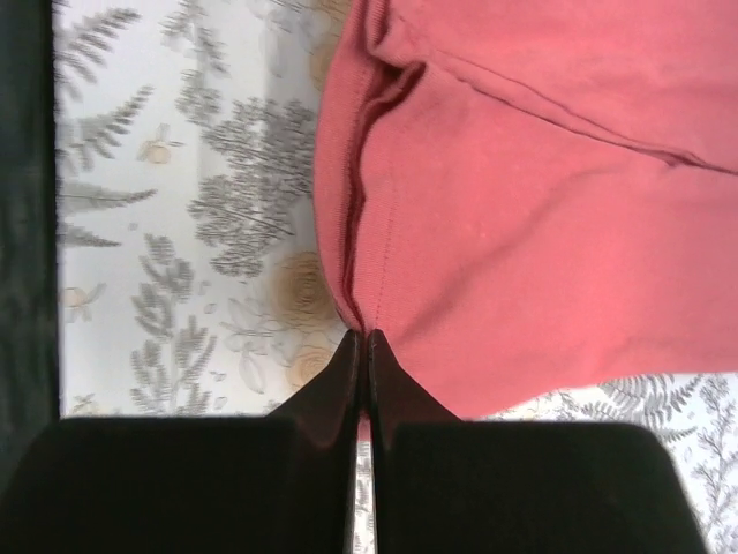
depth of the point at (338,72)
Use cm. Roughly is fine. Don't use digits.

Seventeen centimetres.

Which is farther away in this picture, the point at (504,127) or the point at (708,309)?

The point at (708,309).

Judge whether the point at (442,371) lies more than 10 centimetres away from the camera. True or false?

True.

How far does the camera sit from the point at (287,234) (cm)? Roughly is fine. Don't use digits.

Twenty-two centimetres.

